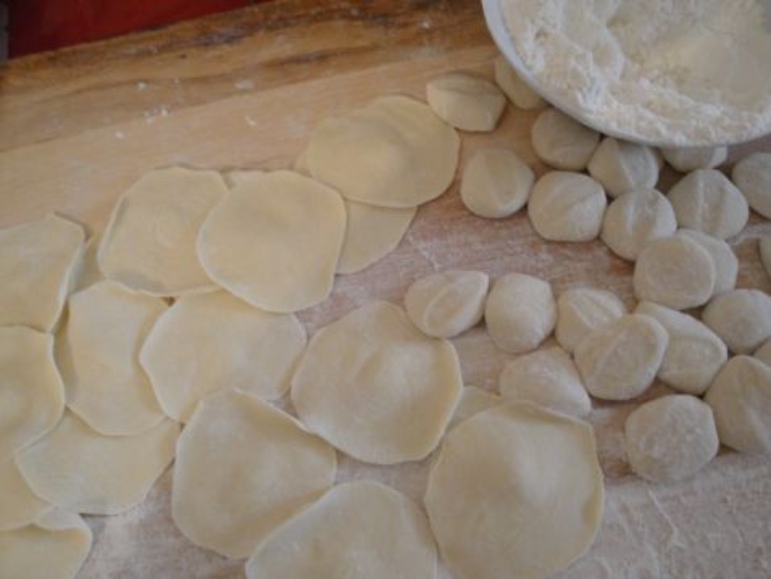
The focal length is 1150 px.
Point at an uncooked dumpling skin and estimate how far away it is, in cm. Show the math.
Location: (378, 386)
Edge pixels: (300, 360), (452, 410)
Size in pixels = sqrt((452 - 300)^2 + (410 - 360)^2) = 160 px
True size: about 7.8 cm
Depth = focal length * true size / size in pixels = 1150 * 7.8 / 160 = 56.1 cm
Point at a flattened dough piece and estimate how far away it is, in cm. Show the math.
Location: (244, 473)
Edge pixels: (179, 529), (299, 423)
Size in pixels = sqrt((299 - 179)^2 + (529 - 423)^2) = 160 px
True size: about 7.7 cm
Depth = focal length * true size / size in pixels = 1150 * 7.7 / 160 = 55.3 cm
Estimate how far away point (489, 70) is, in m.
0.644
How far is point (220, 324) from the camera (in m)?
0.582
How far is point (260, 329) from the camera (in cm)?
58.1
